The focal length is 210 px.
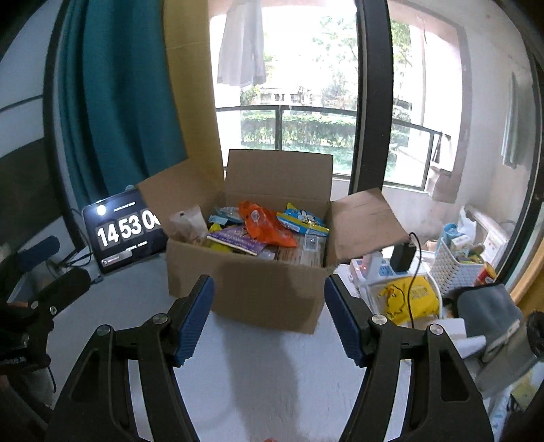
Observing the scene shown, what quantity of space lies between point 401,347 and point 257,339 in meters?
0.303

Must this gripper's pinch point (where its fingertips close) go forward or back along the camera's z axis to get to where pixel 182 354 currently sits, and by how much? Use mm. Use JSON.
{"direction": "back", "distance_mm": 65}

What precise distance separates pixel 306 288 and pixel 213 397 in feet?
0.719

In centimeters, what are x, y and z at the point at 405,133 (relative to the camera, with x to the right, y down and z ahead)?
(130.8, -85.4, 157.2)

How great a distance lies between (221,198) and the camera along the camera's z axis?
0.537m

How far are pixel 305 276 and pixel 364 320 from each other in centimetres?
21.5

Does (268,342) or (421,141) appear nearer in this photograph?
(268,342)

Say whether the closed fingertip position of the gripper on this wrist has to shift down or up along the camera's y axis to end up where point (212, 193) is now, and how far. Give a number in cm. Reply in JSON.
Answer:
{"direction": "up", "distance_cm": 10.7}

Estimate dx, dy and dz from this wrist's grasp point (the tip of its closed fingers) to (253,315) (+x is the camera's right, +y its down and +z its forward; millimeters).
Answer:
(-27, 115, 189)

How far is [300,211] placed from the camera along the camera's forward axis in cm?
46.5

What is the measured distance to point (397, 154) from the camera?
1.698 metres

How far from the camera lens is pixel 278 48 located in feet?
4.539

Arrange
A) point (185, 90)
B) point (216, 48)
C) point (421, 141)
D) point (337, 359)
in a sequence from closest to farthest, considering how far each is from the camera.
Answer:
point (337, 359) → point (185, 90) → point (216, 48) → point (421, 141)

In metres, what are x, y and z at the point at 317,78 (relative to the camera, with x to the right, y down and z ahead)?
(0.421, -1.266, 1.494)

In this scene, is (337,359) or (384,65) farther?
(384,65)

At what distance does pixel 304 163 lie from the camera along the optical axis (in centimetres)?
49.9

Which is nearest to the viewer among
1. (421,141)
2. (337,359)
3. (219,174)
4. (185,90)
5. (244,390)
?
(244,390)

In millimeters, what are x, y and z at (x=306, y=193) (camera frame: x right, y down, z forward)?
(91, -71, 507)

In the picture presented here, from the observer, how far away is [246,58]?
35.61 inches

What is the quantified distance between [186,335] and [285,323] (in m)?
0.272

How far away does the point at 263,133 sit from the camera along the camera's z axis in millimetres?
1836

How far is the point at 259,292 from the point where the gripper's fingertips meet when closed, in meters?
0.190

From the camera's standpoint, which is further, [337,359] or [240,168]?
[240,168]

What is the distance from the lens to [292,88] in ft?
5.182

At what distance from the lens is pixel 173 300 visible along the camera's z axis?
37.0 centimetres

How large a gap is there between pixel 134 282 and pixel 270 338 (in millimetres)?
325

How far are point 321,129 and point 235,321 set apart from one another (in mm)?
1813
